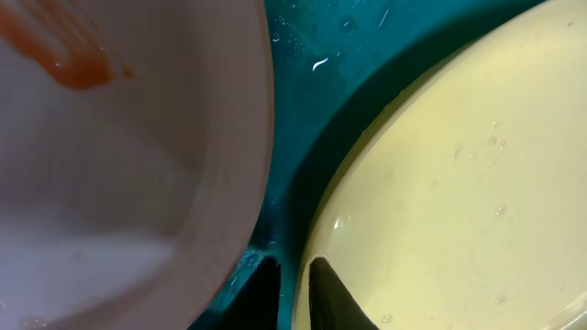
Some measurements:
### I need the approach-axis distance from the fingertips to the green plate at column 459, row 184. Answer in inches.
roughly 0.7 in

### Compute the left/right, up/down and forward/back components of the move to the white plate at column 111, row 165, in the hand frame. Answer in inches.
left 1.9 in, up 1.4 in, forward 0.1 in

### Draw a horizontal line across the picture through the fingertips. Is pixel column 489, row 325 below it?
yes

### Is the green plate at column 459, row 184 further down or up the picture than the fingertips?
up

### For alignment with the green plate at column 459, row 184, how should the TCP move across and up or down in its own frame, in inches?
right 2.3 in, up 0.8 in

